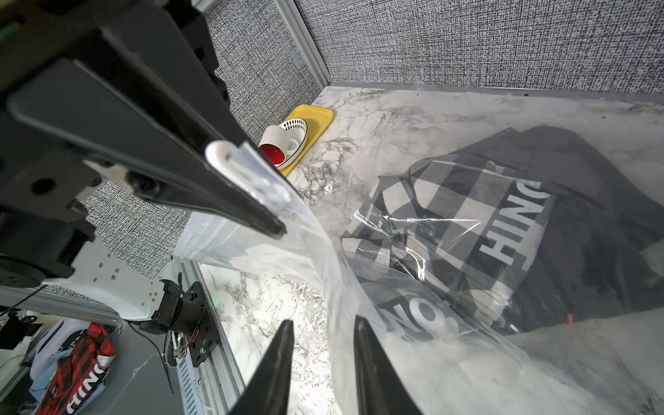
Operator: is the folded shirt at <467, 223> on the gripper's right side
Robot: Yep
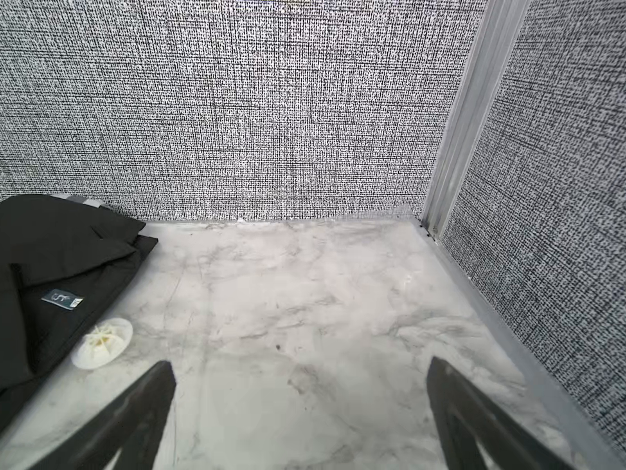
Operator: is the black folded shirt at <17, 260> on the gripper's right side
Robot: Nope
